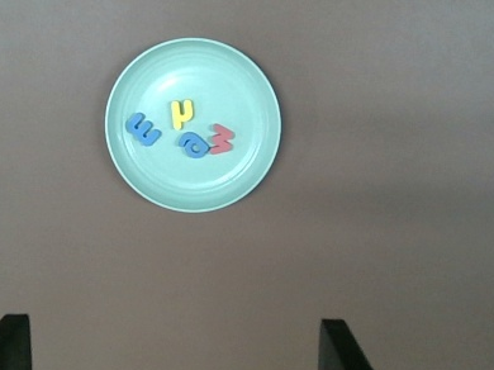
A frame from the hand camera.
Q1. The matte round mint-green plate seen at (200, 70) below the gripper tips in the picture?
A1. no

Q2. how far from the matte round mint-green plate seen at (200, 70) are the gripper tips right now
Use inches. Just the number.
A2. 17.1

